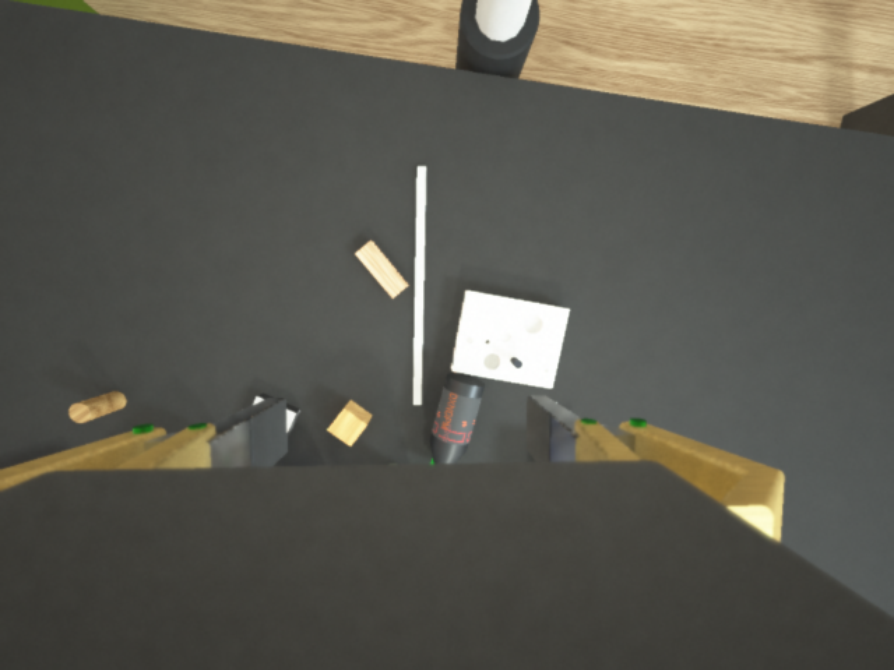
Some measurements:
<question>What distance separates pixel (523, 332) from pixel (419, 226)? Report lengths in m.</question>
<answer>0.182 m.</answer>
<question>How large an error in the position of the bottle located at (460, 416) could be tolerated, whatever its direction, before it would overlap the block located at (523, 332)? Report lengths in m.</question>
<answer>0.005 m.</answer>
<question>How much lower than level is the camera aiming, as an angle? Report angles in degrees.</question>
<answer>83 degrees.</answer>
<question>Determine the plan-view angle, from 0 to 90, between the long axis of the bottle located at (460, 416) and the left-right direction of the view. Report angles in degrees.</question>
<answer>75 degrees.</answer>
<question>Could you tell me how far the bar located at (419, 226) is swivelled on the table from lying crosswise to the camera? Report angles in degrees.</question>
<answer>88 degrees.</answer>
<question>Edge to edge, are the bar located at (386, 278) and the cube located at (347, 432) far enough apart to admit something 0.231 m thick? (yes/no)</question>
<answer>No.</answer>
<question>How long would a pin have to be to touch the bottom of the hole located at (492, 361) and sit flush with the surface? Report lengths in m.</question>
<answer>0.015 m.</answer>
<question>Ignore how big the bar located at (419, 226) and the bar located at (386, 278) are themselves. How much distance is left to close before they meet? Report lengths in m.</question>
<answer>0.009 m.</answer>
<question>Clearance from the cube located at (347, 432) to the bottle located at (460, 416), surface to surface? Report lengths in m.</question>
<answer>0.079 m.</answer>
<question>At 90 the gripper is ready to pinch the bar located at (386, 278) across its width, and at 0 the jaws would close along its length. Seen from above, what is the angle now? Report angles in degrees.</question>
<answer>51 degrees.</answer>
